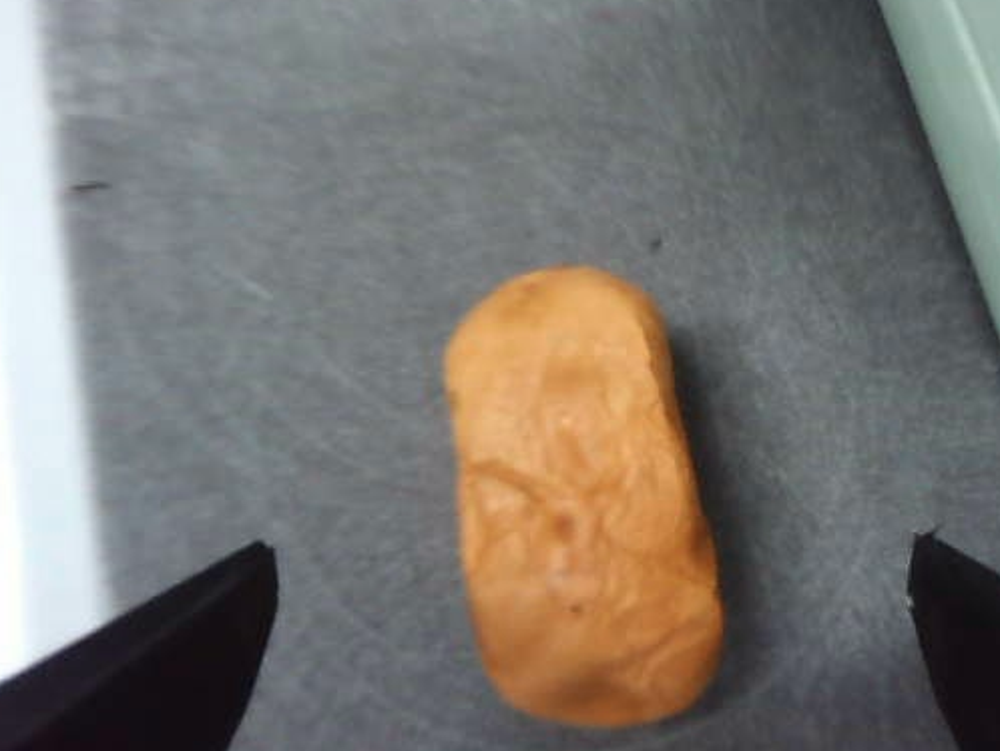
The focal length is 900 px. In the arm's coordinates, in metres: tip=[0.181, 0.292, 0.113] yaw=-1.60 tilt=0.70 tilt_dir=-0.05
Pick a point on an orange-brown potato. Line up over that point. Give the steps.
Orange-brown potato: at (589, 565)
Where the gripper would land: (591, 593)
Error right in the image ≈ -0.001 m
Error up in the image ≈ 0.005 m
Image right, in the arm's axes = (cos(yaw), sin(yaw)) = (cos(-1.60), sin(-1.60)) = (-0.029, -1.000)
Image up, in the arm's axes = (-sin(yaw), cos(yaw)) = (1.000, -0.029)
Move = error right × image right + error up × image up = -0.001 × (-0.029, -1.000) + 0.005 × (1.000, -0.029) = (0.005, 0.001) m
Target = tip + move = (0.181, 0.292) + (0.005, 0.001) = (0.186, 0.293) m
Distance to move = √(0.005² + 0.001²) = 0.005 m
Already lined up (within 0.02 m)? 0.005 < 0.02, so yes
